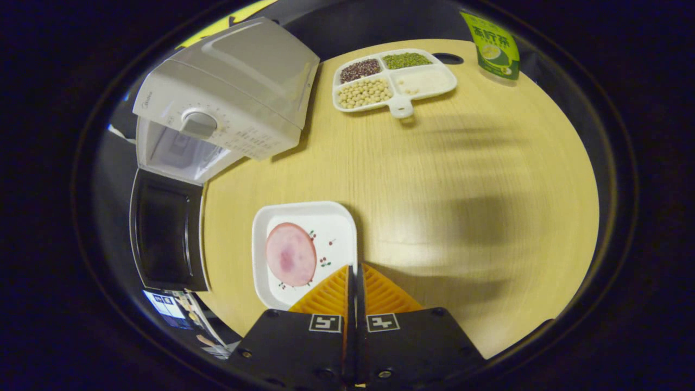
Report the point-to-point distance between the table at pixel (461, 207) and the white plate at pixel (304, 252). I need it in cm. About 16.0 cm.
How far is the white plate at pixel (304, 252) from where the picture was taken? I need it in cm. About 17.3 cm.
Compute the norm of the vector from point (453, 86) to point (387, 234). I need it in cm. About 19.4 cm.
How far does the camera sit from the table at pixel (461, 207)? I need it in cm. About 12.3 cm.
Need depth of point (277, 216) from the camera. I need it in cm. About 20.1 cm.
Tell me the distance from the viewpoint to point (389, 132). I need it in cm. About 16.5 cm.
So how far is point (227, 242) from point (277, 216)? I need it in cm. About 18.2 cm.
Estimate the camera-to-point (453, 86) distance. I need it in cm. About 12.3 cm.
